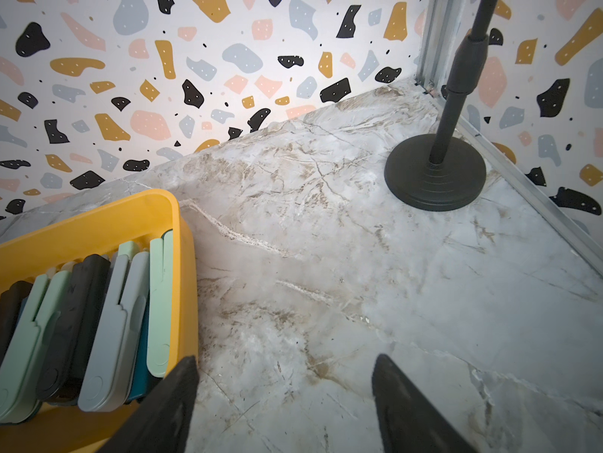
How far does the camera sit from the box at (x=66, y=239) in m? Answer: 0.320 m
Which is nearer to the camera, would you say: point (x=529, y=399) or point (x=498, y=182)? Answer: point (x=529, y=399)
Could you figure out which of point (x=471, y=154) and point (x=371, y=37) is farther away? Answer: point (x=371, y=37)
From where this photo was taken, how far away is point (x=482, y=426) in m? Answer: 0.209 m
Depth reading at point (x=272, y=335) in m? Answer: 0.268 m
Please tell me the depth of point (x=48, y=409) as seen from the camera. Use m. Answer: 0.258 m
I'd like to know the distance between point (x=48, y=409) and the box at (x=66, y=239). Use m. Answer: 0.184 m
